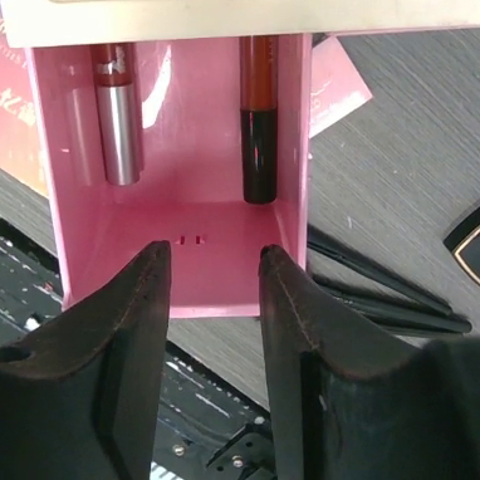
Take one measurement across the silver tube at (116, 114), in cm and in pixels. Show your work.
Real size ~ 1.5 cm
Edge pixels: (99, 116), (139, 112)
Apparent size = sqrt((139 - 99)**2 + (116 - 112)**2) = 40 px
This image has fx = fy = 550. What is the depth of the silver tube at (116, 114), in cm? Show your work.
Depth = focal length * real size / apparent size = 550 * 1.5 / 40 = 20.6 cm
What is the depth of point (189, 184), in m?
0.223
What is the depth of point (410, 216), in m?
0.413
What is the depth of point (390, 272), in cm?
43.1
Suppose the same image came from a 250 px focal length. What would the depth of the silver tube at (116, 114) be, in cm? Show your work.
Depth = focal length * real size / apparent size = 250 * 1.5 / 40 = 9.4 cm
